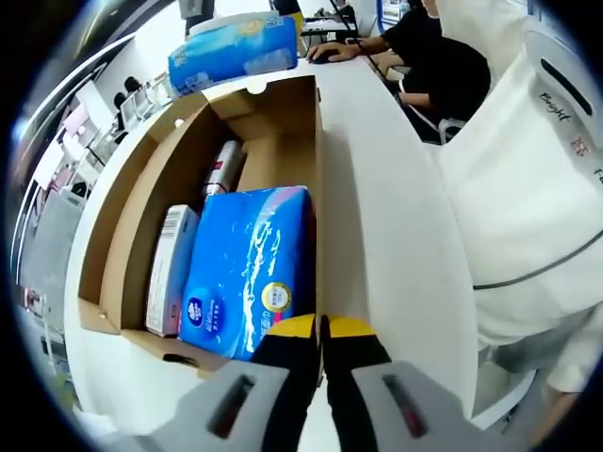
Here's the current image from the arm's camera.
1. How far would I have to move to get from the glossy blue tissue pack at (249, 267) to the white table at (386, 245) in a straight line? Report lengths in mm. Reply in plain English.
The segment joining the glossy blue tissue pack at (249, 267) and the white table at (386, 245) has a length of 127mm.
2. How far would I have to move to get from the white barcoded carton at (170, 267) to point (154, 314) in a straight line? Report lengths in mm. Reply in plain English.
The segment joining the white barcoded carton at (170, 267) and point (154, 314) has a length of 43mm.
3. How far would I have to move to get from point (206, 169) to point (170, 249) in a straight line? Report lengths in mm. Reply in plain English.
The segment joining point (206, 169) and point (170, 249) has a length of 124mm.
4. How far would I have to move to get from point (385, 175) to point (335, 153) in a straight line? Report lengths in mm. Reply in plain English.
The segment joining point (385, 175) and point (335, 153) has a length of 71mm.
5. How far would I have to move to get from point (464, 160) to point (370, 217) in a straight line? Report lengths in mm. Reply in plain English.
The segment joining point (464, 160) and point (370, 217) has a length of 154mm.
6. Could you check if the white barcoded carton at (170, 267) is closer to the camera than 69mm?
no
